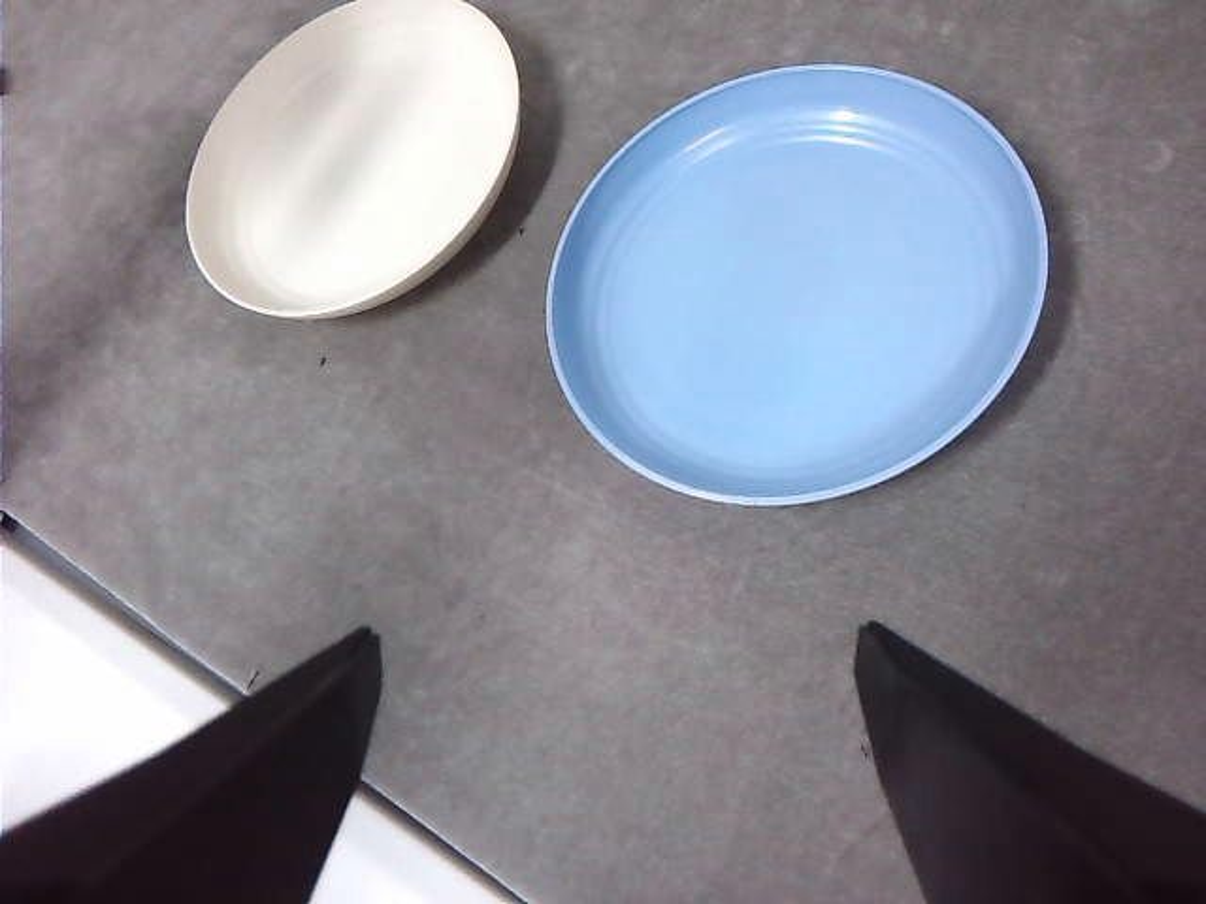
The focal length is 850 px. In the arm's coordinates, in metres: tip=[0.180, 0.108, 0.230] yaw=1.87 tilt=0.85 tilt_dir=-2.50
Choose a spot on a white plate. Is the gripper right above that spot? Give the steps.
White plate: pixel (353, 161)
Spot straight below the gripper: (825, 758)
Gap right in the picture ≈ -0.223 m
Gap up in the picture ≈ 0.307 m
Picture right, in the arm's axes = (cos(yaw), sin(yaw)) = (cos(1.87), sin(1.87)) = (-0.295, 0.956)
Picture up, in the arm's axes = (-sin(yaw), cos(yaw)) = (-0.956, -0.295)
Move = gap right × picture right + gap up × picture up = -0.223 × (-0.295, 0.956) + 0.307 × (-0.956, -0.295) = (-0.228, -0.304) m
Goal = tip + move = (0.180, 0.108) + (-0.228, -0.304) = (-0.048, -0.196) m
Length of the move = √((-0.228)² + (-0.304)²) = 0.380 m
Lined up (within 0.02 m)? 0.380 ≥ 0.02, so no
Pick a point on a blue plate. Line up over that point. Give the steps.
Blue plate: pixel (798, 283)
Spot straight below the gripper: (825, 758)
Gap right in the picture ≈ 0.006 m (measured in the arm's xy plane; from this camera angle, the point appears left of the landing spot)
Gap up in the picture ≈ 0.191 m
Picture right, in the arm's axes = (cos(yaw), sin(yaw)) = (cos(1.87), sin(1.87)) = (-0.295, 0.956)
Picture up, in the arm's axes = (-sin(yaw), cos(yaw)) = (-0.956, -0.295)
Move = gap right × picture right + gap up × picture up = 0.006 × (-0.295, 0.956) + 0.191 × (-0.956, -0.295) = (-0.184, -0.051) m
Goal = tip + move = (0.180, 0.108) + (-0.184, -0.051) = (-0.004, 0.057) m
Length of the move = √((-0.184)² + (-0.051)²) = 0.191 m
Lined up before the move (within 0.02 m)? 0.191 ≥ 0.02, so no
